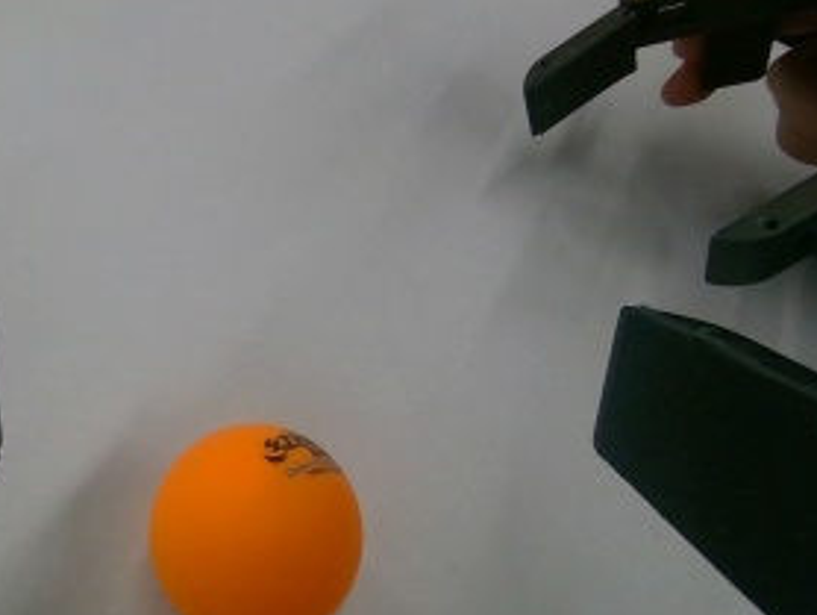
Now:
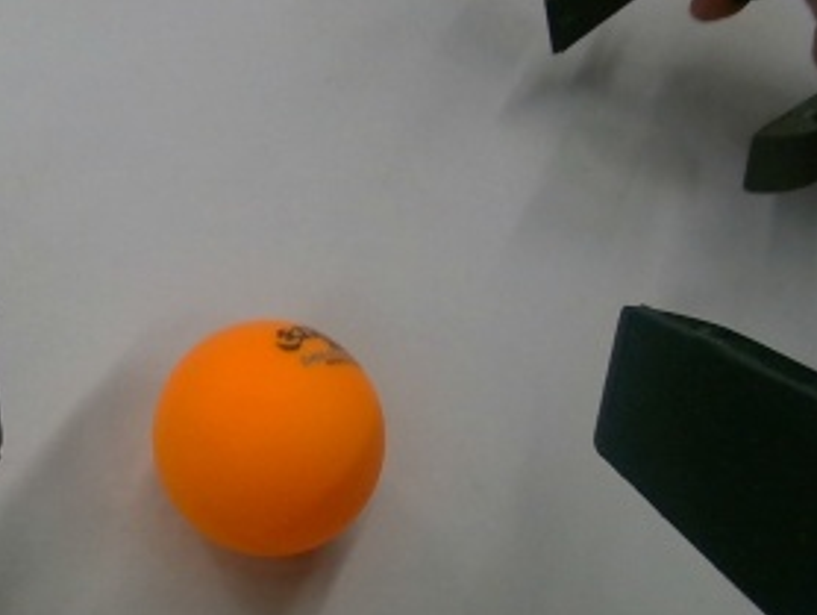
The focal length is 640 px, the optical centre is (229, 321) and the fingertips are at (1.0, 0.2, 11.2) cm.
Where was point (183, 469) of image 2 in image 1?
[176, 559]
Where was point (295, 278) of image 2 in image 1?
[285, 362]
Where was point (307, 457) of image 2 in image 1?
[290, 562]
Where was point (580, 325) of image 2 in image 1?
[553, 403]
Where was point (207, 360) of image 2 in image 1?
[200, 462]
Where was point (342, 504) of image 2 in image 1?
[322, 600]
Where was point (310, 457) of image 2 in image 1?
[292, 562]
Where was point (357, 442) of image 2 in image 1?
[337, 545]
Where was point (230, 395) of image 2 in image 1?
[221, 503]
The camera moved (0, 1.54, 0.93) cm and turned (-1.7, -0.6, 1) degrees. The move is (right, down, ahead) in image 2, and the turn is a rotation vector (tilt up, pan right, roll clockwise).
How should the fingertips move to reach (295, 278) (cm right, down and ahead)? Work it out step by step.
Same point in image 1: (285, 362)
Lens distortion: small
With the camera's turn undone = (285, 362) rotated by (1.7, 0.6, -1) degrees = (292, 342)
Parallax in y = 342 - 278 = 64 px
Pixels from centre = 342 - 321 = 21 px
Depth = (focal length * move down - pixels from centre * move ahead) / parallax = (640 * 1.54 - 21 * 0.93) / 64 = (985.6 - 19.53) / 64 = 966.07 / 64 = 15.1 cm
Right of the camera = (x - centre x) * depth / focal length = (295 - 229) * 15.1 / 640 = 1.6 cm
Down from the camera = (y - centre y) * depth / focal length = (278 - 321) * 15.1 / 640 = -1.0 cm
From the fingertips = (right, down, depth) - fingertips = (1.6, -1.0, 15.1) - (1.0, 0.2, 11.2) = (0.6, -1.2, 3.9) cm
Is that point where the fingertips would close? no
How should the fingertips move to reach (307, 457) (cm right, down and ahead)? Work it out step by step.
Same point in image 1: (290, 562)
Lens distortion: small
With the camera's turn undone = (290, 562) rotated by (1.7, 0.6, -1) degrees = (300, 540)
Parallax in y = 540 - 457 = 83 px
Pixels from centre = 540 - 321 = 219 px
Depth = (focal length * move down - pixels from centre * move ahead) / parallax = (640 * 1.54 - 219 * 0.93) / 83 = (985.6 - 203.67) / 83 = 781.93 / 83 = 9.4 cm
Right of the camera = (x - centre x) * depth / focal length = (307 - 229) * 9.4 / 640 = 1.1 cm
Down from the camera = (y - centre y) * depth / focal length = (457 - 321) * 9.4 / 640 = 2.0 cm
From the fingertips = (right, down, depth) - fingertips = (1.1, 2.0, 9.4) - (1.0, 0.2, 11.2) = (0.1, 1.8, -1.8) cm
Is that point where the fingertips would close? maybe
